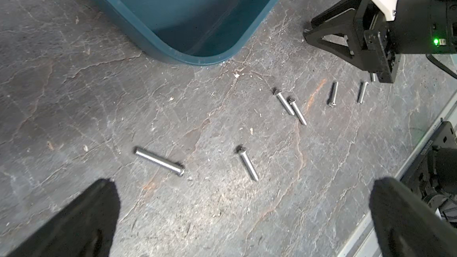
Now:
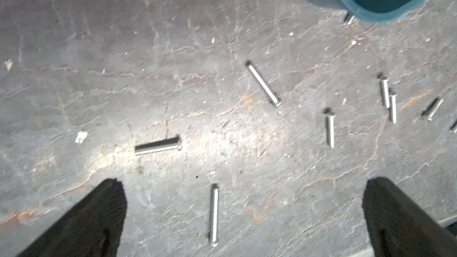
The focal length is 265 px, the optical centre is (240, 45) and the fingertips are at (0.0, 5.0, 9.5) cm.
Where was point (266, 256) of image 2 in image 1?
out of view
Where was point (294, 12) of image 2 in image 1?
[165, 78]
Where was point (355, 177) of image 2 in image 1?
[294, 193]
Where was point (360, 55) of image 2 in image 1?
[248, 83]
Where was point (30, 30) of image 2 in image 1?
out of view
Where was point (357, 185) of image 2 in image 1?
[299, 200]
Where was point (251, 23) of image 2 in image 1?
[124, 110]
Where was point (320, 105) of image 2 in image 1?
[230, 147]
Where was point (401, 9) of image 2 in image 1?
[241, 39]
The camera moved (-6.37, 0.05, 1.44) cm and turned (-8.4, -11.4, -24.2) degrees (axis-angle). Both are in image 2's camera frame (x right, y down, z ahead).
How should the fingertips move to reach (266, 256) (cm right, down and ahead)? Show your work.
Same point in image 1: out of view, so can't triangulate
Depth ≈ 23.6 cm
Right of the camera ≈ 2.4 cm
Down from the camera ≈ 17.7 cm
Offset = (right, down, depth) − fingertips = (2.4, 17.7, 23.6) − (0.0, 5.0, 9.5) = (2.4, 12.7, 14.1) cm
Is that point where the fingertips would close? no
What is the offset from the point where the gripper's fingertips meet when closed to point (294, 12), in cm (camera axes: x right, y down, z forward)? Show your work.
Same point in image 1: (165, 78)
Lens distortion: small
Corrected for the turn = (165, 78) rotated by (8.4, 11.4, 24.2) degrees = (220, 18)
Parallax in x = 220 − 294 = -74 px
Pixels from centre = 220 − 240 = -20 px
Depth = (focal length × move right − pixels from centre × move ahead) ÷ parallax = (265 × (-6.37) − (-20) × 1.44) ÷ (-74) = (-1688.05 − (-28.8)) ÷ (-74) = -1659.25 ÷ (-74) = 22.4 cm
Right of the camera = (x − centre x) × depth ÷ focal length = (294 − 240) × 22.4 ÷ 265 = 4.6 cm
Down from the camera = (y − centre y) × depth ÷ focal length = (12 − 45) × 22.4 ÷ 265 = -2.8 cm
Offset = (right, down, depth) − fingertips = (4.6, -2.8, 22.4) − (0.0, 5.0, 9.5) = (4.6, -7.8, 12.9) cm
Is that point where the fingertips would close? no
